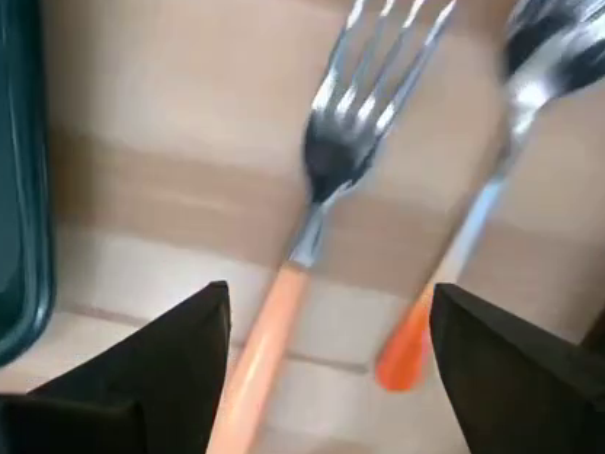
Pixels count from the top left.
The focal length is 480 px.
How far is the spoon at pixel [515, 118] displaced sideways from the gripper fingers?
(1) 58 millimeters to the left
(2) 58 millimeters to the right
(2) 58 millimeters to the right
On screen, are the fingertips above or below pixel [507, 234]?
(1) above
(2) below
(2) below
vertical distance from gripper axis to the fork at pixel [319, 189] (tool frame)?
10 millimeters up.
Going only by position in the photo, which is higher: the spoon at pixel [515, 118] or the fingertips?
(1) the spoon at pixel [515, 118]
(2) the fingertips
(1) the spoon at pixel [515, 118]
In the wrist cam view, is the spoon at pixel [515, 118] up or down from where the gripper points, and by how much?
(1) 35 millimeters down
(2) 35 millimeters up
(2) 35 millimeters up
